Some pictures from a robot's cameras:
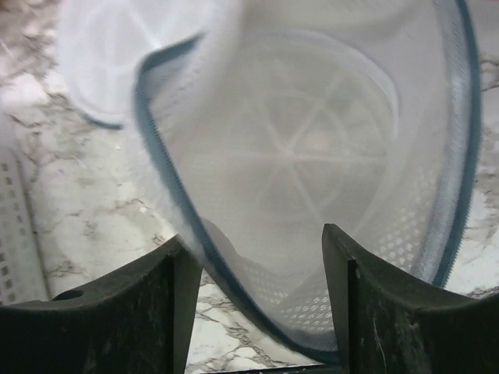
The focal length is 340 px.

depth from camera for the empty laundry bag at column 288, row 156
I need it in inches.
9.5
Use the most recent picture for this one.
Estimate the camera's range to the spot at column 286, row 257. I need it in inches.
9.4
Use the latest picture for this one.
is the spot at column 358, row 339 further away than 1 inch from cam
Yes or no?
Yes
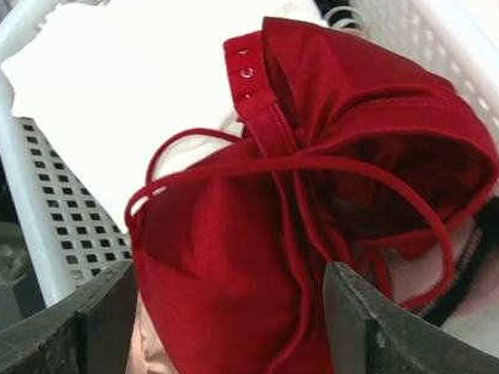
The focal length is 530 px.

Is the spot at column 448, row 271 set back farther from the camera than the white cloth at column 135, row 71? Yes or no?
No
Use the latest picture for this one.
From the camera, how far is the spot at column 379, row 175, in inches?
7.4
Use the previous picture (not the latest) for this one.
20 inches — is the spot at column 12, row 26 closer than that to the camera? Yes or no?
Yes
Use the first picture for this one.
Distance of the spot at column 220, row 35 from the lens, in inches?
8.8
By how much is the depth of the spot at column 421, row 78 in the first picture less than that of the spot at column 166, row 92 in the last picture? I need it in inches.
3.5
